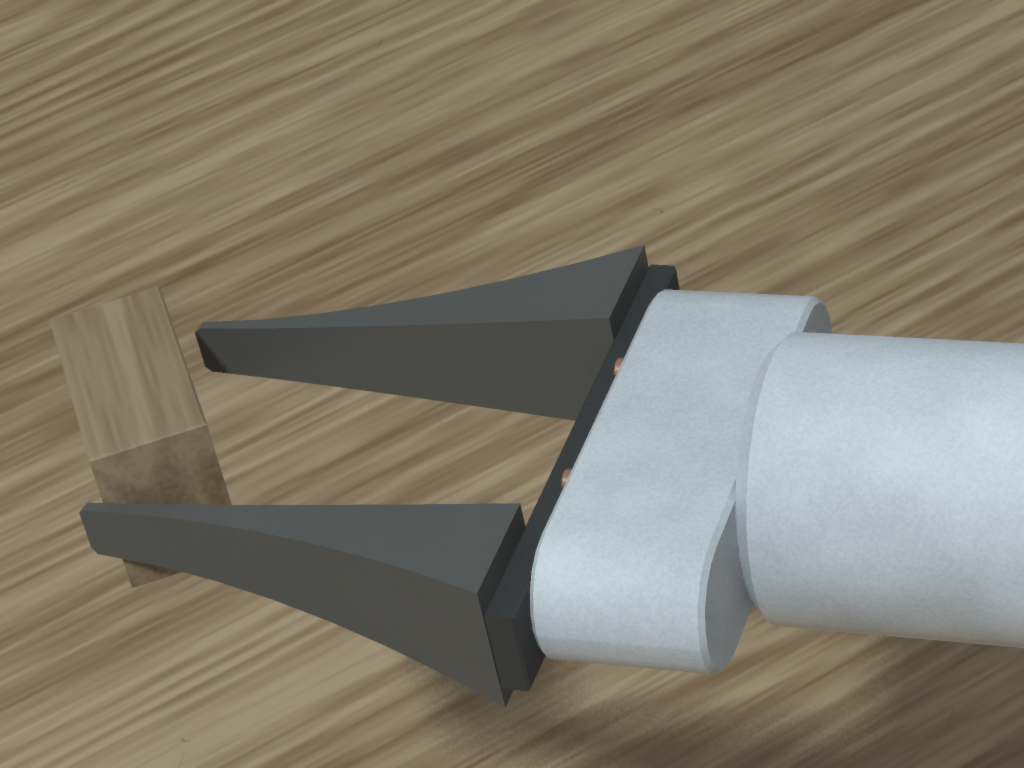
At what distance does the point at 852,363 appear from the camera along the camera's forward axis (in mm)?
545

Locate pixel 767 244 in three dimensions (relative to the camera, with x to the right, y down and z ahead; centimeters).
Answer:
(7.9, -4.3, 92.6)

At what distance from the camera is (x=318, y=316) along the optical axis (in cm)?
62.3

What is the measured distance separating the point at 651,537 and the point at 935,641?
315 millimetres

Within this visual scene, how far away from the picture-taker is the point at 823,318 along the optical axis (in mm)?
595

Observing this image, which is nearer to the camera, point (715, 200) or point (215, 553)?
point (215, 553)

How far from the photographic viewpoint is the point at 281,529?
1.859 feet

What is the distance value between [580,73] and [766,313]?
0.396m

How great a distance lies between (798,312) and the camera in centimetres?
58.4

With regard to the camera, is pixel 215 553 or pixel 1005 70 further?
pixel 1005 70

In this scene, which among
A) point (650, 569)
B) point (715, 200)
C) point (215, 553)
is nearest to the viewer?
point (650, 569)

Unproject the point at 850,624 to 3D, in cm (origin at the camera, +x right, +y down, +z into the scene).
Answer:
(6.2, 4.4, 55.0)

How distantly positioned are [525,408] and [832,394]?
9.3 cm

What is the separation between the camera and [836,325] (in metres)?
0.906

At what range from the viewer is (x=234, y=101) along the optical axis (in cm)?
96.4

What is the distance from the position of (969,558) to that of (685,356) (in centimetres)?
7.9

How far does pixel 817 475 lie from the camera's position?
0.536 metres

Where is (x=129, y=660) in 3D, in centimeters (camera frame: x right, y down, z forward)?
(-10.6, 7.7, 83.3)

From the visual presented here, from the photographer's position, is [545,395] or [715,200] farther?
[715,200]

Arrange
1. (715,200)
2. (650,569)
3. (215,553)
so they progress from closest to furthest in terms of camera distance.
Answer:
(650,569) → (215,553) → (715,200)

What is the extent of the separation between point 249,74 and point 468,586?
0.462 m

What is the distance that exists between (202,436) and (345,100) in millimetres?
391

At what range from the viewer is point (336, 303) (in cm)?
91.2
